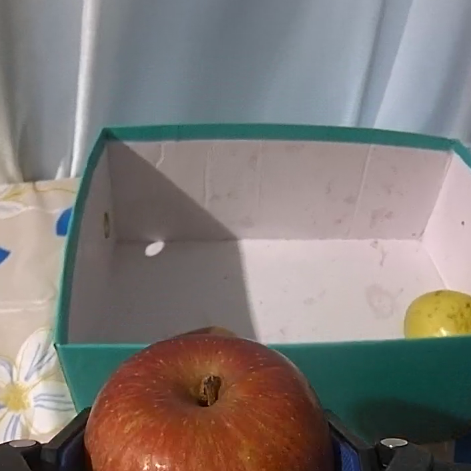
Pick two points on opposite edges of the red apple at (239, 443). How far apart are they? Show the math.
Actual span ≈ 5.7 cm
Opposite edges: (85, 443), (330, 443)
Span in pixels = 330 − 85 = 245 px
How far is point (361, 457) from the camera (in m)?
0.102
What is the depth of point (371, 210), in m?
0.405
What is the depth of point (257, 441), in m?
0.101
